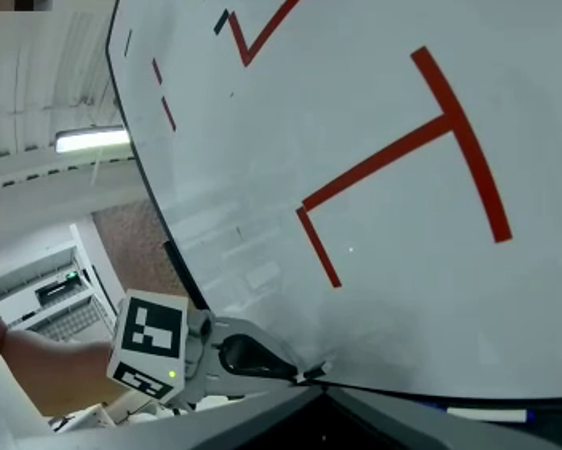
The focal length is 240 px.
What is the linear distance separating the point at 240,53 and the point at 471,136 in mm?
211

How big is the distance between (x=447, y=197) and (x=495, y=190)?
28 millimetres

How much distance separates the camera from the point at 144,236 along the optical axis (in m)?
4.865

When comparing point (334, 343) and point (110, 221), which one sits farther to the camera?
point (110, 221)

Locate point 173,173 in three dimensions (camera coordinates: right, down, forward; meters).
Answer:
(-0.178, -0.087, 0.397)

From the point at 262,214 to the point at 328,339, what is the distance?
155mm

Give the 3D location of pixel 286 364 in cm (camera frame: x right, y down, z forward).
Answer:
(0.2, 16.1, 25.2)

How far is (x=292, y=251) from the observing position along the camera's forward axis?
24.2cm

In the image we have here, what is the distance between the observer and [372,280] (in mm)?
181

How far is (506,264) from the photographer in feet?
0.342

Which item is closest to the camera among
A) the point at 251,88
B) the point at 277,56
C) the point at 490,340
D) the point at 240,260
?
the point at 490,340

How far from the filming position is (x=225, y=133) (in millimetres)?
263

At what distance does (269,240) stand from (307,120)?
5.14 inches

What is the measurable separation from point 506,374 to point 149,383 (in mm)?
298

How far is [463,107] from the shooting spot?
105mm

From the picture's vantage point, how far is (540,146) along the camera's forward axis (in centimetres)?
8.0

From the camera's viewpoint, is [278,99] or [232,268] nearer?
[278,99]

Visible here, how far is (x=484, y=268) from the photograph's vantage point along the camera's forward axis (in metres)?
0.115

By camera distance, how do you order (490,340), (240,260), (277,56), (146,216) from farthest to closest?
(146,216) > (240,260) > (277,56) > (490,340)

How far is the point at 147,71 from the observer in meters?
0.376

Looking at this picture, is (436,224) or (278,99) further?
(278,99)

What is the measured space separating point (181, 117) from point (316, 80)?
0.230 m

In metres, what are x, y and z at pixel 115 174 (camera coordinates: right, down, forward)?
(-2.292, -0.742, 3.168)
